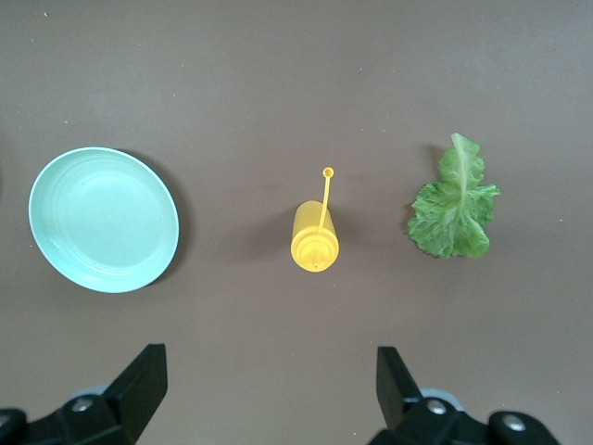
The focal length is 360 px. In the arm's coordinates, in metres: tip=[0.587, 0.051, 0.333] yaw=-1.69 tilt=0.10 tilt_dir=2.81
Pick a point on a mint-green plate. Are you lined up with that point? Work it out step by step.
Mint-green plate: pixel (104, 220)
Spot straight below the gripper: (291, 233)
Error right in the picture ≈ -0.261 m
Error up in the picture ≈ -0.005 m (as if seen from straight overhead; perspective puts the point's pixel above the landing spot)
Picture right, in the arm's axes = (cos(yaw), sin(yaw)) = (cos(-1.69), sin(-1.69)) = (-0.119, -0.993)
Picture up, in the arm's axes = (-sin(yaw), cos(yaw)) = (0.993, -0.119)
Move = error right · picture right + error up · picture up = -0.261 · (-0.119, -0.993) + (-0.005) · (0.993, -0.119) = (0.026, 0.260) m
Target = tip + move = (0.587, 0.051) + (0.026, 0.260) = (0.613, 0.311) m
Distance to move = √(0.026² + 0.260²) = 0.261 m
Lined up (within 0.02 m)? 0.261 ≥ 0.02, so no
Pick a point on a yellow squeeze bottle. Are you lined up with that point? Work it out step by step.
Yellow squeeze bottle: pixel (313, 247)
Spot straight below the gripper: (291, 233)
Error right in the picture ≈ 0.023 m
Error up in the picture ≈ -0.003 m
Picture right, in the arm's axes = (cos(yaw), sin(yaw)) = (cos(-1.69), sin(-1.69)) = (-0.119, -0.993)
Picture up, in the arm's axes = (-sin(yaw), cos(yaw)) = (0.993, -0.119)
Move = error right · picture right + error up · picture up = 0.023 · (-0.119, -0.993) + (-0.003) · (0.993, -0.119) = (-0.006, -0.022) m
Target = tip + move = (0.587, 0.051) + (-0.006, -0.022) = (0.581, 0.029) m
Distance to move = √((-0.006)² + (-0.022)²) = 0.023 m
Lined up (within 0.02 m)? 0.023 ≥ 0.02, so no
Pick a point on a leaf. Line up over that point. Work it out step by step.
Leaf: pixel (454, 208)
Spot straight below the gripper: (291, 233)
Error right in the picture ≈ 0.209 m
Error up in the picture ≈ 0.012 m
Picture right, in the arm's axes = (cos(yaw), sin(yaw)) = (cos(-1.69), sin(-1.69)) = (-0.119, -0.993)
Picture up, in the arm's axes = (-sin(yaw), cos(yaw)) = (0.993, -0.119)
Move = error right · picture right + error up · picture up = 0.209 · (-0.119, -0.993) + 0.012 · (0.993, -0.119) = (-0.013, -0.209) m
Target = tip + move = (0.587, 0.051) + (-0.013, -0.209) = (0.574, -0.158) m
Distance to move = √((-0.013)² + (-0.209)²) = 0.209 m
Already lined up (within 0.02 m)? 0.209 ≥ 0.02, so no
